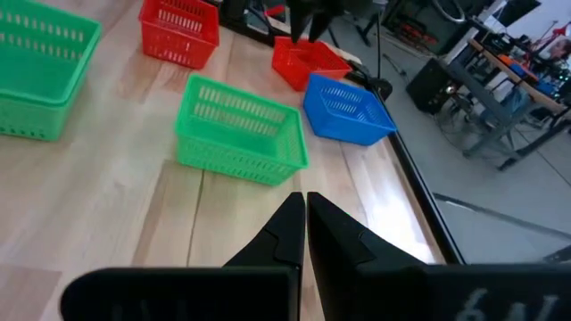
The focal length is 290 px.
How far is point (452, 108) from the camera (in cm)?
357.5
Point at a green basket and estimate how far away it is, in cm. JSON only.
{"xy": [238, 129], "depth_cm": 41.3}
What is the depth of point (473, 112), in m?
3.267
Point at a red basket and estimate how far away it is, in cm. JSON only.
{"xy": [179, 21], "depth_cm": 52.4}
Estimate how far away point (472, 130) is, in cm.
338.3
